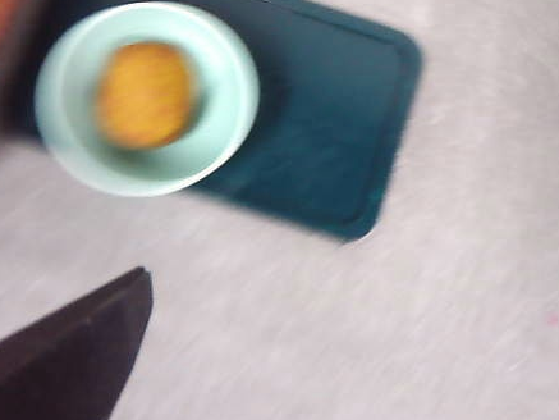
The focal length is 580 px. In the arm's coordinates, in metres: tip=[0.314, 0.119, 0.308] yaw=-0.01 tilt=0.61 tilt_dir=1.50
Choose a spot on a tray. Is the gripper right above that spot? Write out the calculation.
Tray: at (329, 123)
Where the gripper would land: (341, 284)
Error right in the picture ≈ -0.011 m
Error up in the picture ≈ 0.112 m
Picture right, in the arm's axes = (cos(yaw), sin(yaw)) = (cos(-0.01), sin(-0.01)) = (1.000, -0.010)
Picture up, in the arm's axes = (-sin(yaw), cos(yaw)) = (0.010, 1.000)
Move = error right × picture right + error up × picture up = -0.011 × (1.000, -0.010) + 0.112 × (0.010, 1.000) = (-0.010, 0.112) m
New position = tip + move = (0.314, 0.119) + (-0.010, 0.112) = (0.304, 0.231) m
Length of the move = √((-0.010)² + 0.112²) = 0.112 m
Lined up (within 0.02 m)? 0.112 ≥ 0.02, so no
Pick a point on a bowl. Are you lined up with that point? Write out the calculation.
Bowl: at (223, 109)
Where the gripper would land: (341, 284)
Error right in the picture ≈ -0.081 m
Error up in the picture ≈ 0.110 m
Picture right, in the arm's axes = (cos(yaw), sin(yaw)) = (cos(-0.01), sin(-0.01)) = (1.000, -0.010)
Picture up, in the arm's axes = (-sin(yaw), cos(yaw)) = (0.010, 1.000)
Move = error right × picture right + error up × picture up = -0.081 × (1.000, -0.010) + 0.110 × (0.010, 1.000) = (-0.080, 0.111) m
New position = tip + move = (0.314, 0.119) + (-0.080, 0.111) = (0.234, 0.230) m
Length of the move = √((-0.080)² + 0.111²) = 0.137 m
Lined up (within 0.02 m)? 0.137 ≥ 0.02, so no
